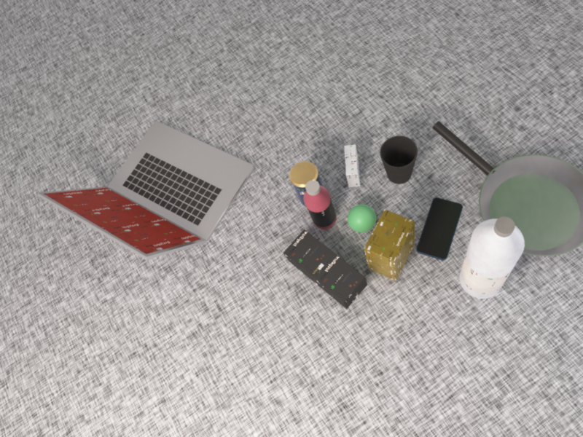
Q: Tell me how far into the scene the box @ 326,269 sits, measured from the camera. Report lengths in feet. Leave out the unit.
A: 3.7
Q: Using depth, how far is the cup @ 398,156 from the laptop @ 160,194 (feet)? Leave out the unit.
A: 2.0
Q: Could you figure out which of the surface at 380,115 and the surface at 312,251 is farther away?
A: surface at 380,115
Q: What's the depth of the laptop @ 160,194 in this frame (feet)? Leave out the unit.
A: 4.4
Q: Along the optical axis, what's the offset from the cup @ 398,156 to the surface at 148,137 (feet)? Leave out the unit.
A: 0.7
